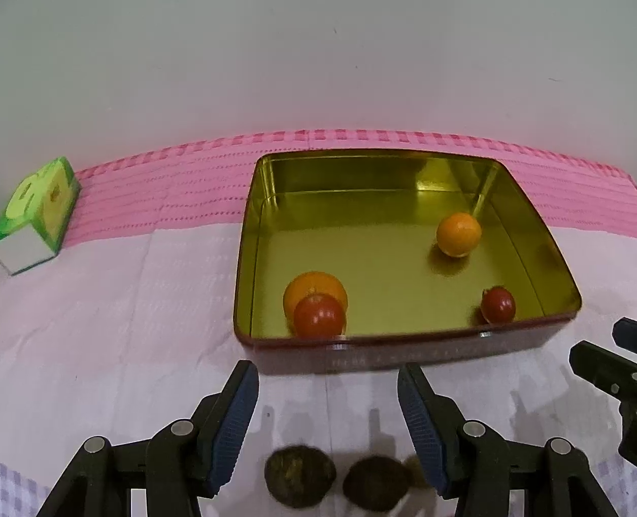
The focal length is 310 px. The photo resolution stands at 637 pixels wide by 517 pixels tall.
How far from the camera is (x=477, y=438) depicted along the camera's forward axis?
0.213 ft

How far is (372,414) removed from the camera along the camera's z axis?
177mm

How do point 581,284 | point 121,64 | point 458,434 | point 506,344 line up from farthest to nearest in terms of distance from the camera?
point 121,64 > point 581,284 > point 506,344 > point 458,434

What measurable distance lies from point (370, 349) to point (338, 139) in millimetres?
282

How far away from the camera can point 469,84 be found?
1.067ft

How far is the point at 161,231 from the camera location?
0.281 meters

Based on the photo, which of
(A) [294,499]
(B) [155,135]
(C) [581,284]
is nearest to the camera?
(A) [294,499]

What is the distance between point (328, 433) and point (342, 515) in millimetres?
54

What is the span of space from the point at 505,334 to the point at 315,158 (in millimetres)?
211

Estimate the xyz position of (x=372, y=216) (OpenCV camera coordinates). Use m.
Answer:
(0.050, -0.039, 0.286)

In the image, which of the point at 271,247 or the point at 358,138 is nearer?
the point at 271,247

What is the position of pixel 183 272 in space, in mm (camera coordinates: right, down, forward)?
(-114, 11, 249)

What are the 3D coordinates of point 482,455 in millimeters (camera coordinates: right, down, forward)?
(40, 48, 58)

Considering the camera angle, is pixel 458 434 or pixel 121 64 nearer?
pixel 458 434

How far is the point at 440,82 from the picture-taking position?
328 mm

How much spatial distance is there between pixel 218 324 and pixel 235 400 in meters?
0.137

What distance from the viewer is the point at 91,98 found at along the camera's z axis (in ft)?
0.987

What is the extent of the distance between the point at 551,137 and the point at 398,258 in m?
0.370

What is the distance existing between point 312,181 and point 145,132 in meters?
0.257

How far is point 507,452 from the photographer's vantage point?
0.058 m

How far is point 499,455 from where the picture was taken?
5.7 centimetres

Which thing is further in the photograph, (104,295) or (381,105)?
(381,105)

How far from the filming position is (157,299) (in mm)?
233
